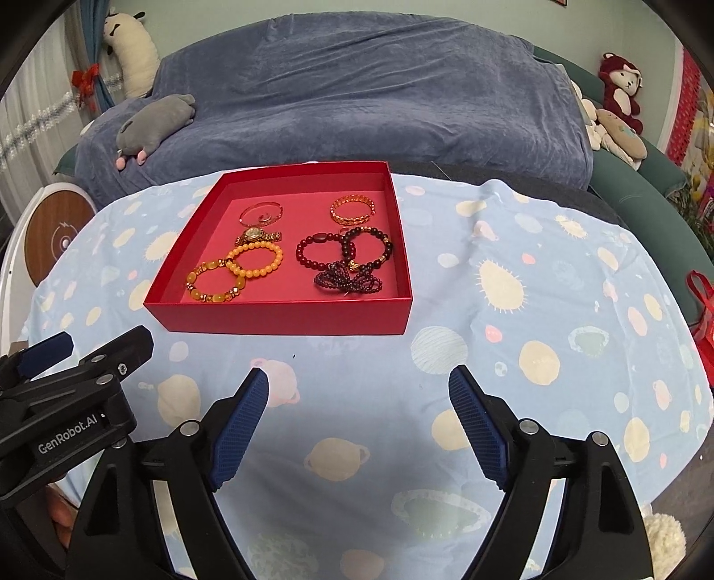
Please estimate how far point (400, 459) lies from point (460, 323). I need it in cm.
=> 12.8
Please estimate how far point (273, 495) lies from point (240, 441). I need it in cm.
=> 12.3
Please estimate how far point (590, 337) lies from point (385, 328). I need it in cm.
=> 23.3
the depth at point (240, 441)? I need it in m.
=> 0.077
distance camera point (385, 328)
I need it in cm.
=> 22.7
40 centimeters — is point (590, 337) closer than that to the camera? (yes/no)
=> yes
